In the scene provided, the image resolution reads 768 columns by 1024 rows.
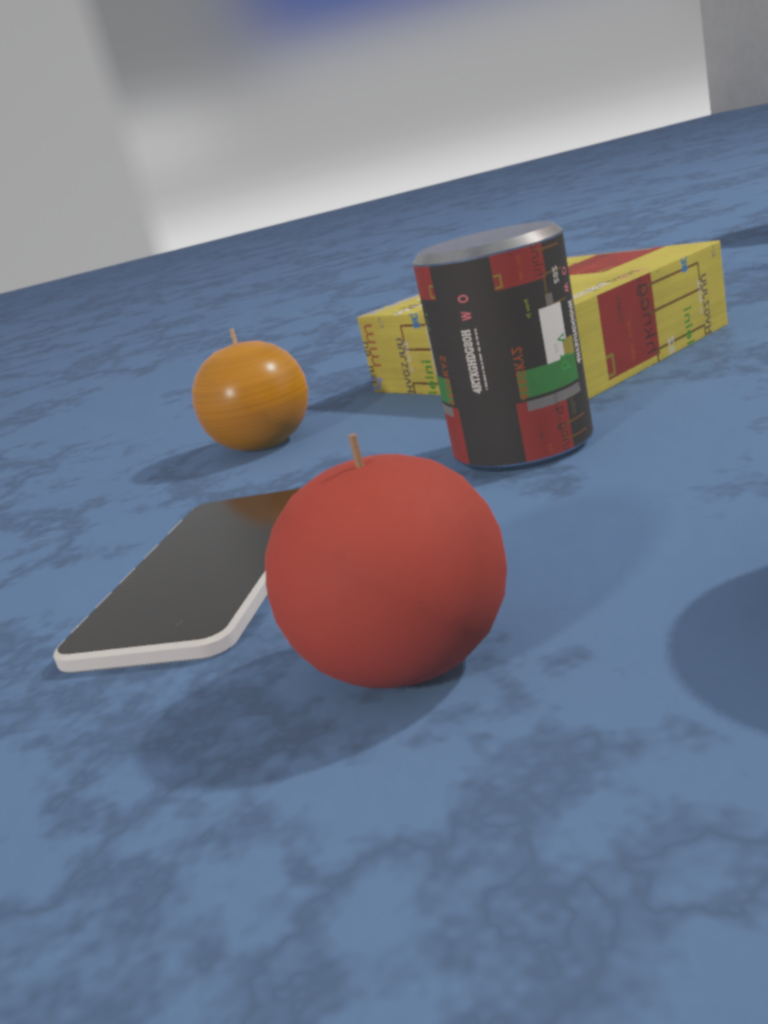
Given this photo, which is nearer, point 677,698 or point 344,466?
point 677,698

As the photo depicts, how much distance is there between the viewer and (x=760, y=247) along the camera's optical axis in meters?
0.878

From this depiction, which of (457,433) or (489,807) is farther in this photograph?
(457,433)

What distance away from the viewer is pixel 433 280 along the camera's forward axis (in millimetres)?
432

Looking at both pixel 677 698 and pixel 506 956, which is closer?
pixel 506 956

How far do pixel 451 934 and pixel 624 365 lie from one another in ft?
1.393

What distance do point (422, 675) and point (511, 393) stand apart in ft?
0.658

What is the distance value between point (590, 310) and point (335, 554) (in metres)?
0.328

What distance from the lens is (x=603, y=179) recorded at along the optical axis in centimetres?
223.8

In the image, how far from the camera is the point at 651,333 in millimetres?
572

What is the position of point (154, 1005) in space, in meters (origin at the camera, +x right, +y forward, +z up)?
(-0.049, 0.197, -0.106)

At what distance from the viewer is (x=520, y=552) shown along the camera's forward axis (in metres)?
0.366

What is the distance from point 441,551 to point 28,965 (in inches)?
5.71

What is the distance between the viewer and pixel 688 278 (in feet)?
1.938

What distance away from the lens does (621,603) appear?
0.310 meters

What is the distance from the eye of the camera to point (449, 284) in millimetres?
426

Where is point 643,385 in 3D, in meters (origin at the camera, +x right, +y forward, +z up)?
(0.153, 0.542, 0.075)
